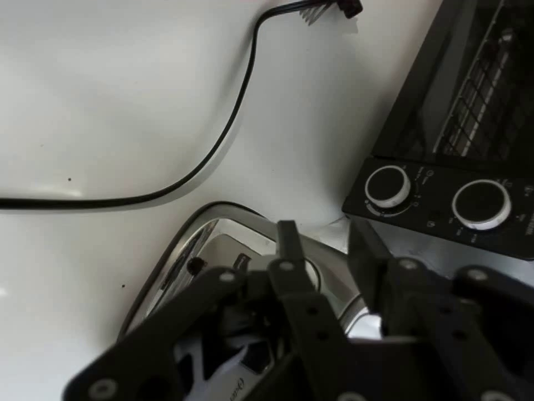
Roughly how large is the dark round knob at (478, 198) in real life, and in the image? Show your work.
Physical size ≈ 4.4 cm
Opposite edges: (473, 181), (489, 229)
Size in the image = √((489 − 473)² + (229 − 181)²) = 51 px
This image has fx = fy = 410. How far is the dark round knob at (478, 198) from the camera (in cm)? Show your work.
Distance = focal length × physical size ÷ size in the image = 410 × 4.4 ÷ 51 = 35.4 cm
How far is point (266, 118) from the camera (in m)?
0.389
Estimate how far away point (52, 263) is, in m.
0.299
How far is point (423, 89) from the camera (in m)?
0.444
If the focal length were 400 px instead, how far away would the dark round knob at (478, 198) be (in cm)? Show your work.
Distance = focal length × physical size ÷ size in the image = 400 × 4.4 ÷ 51 = 34.5 cm
